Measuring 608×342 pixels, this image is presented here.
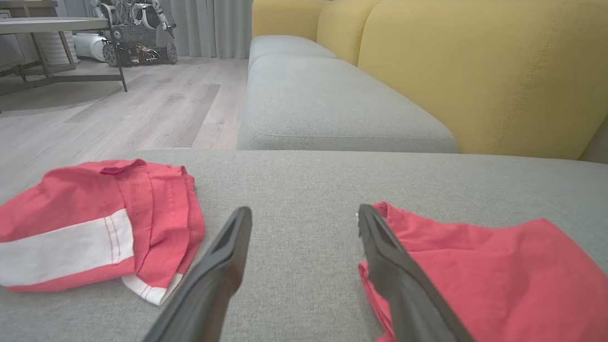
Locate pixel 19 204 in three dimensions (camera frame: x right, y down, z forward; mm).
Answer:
(-226, 26, 203)

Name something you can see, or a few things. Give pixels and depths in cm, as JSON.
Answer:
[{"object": "low table", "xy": [32, 26], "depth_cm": 140.2}]

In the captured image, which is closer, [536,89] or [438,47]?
[536,89]

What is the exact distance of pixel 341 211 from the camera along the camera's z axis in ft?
1.002

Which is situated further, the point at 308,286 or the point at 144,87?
the point at 144,87

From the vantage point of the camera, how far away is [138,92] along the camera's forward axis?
1950mm

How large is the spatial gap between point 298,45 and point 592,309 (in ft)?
6.942

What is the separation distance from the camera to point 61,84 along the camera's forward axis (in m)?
2.023

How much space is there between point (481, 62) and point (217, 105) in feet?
5.007

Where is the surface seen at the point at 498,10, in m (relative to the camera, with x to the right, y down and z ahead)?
(0.479, -0.395, 0.671)

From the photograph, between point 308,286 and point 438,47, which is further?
point 438,47

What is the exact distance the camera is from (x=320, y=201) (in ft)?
1.060

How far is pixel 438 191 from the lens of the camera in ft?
1.164

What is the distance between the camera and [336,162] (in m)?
0.427

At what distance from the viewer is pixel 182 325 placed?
0.187 ft

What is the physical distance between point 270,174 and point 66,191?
0.725ft

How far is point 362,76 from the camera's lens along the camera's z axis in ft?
3.616

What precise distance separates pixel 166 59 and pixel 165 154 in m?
2.971
